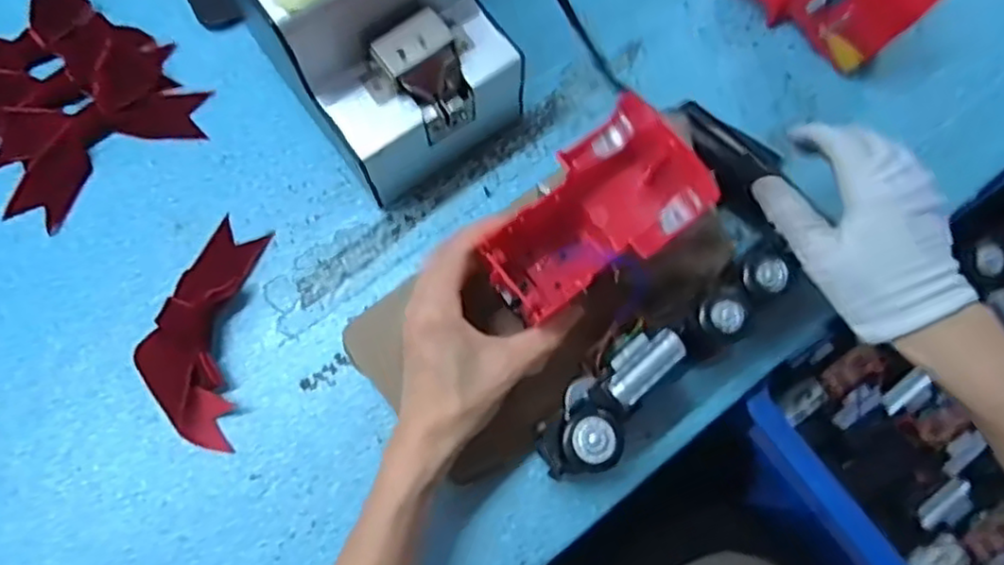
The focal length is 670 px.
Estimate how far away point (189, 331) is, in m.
0.43
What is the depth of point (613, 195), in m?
0.34
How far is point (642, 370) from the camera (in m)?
0.39
